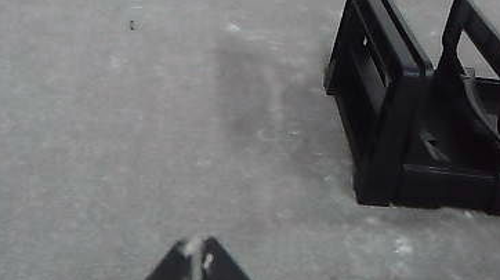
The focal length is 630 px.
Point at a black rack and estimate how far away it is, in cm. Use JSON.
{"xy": [442, 157], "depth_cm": 31.9}
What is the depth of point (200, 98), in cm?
38.9
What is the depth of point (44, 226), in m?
0.28
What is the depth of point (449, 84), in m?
0.39
